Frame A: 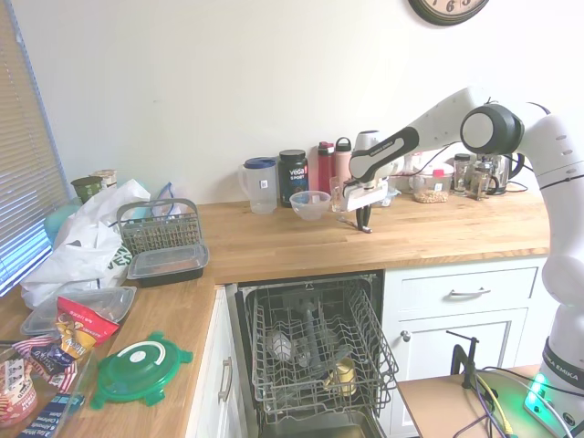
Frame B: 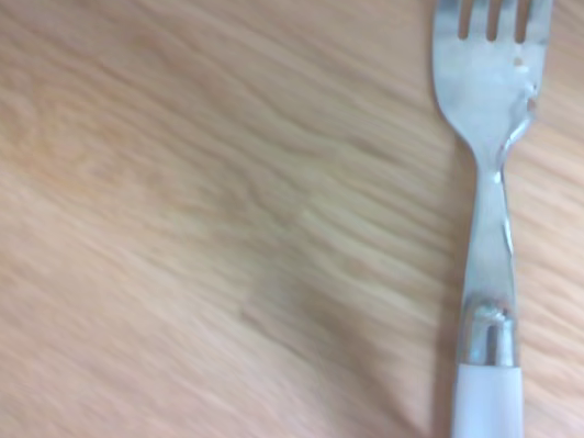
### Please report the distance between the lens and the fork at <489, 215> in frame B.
Around 144 mm.

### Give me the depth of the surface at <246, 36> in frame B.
155 mm, roughly.

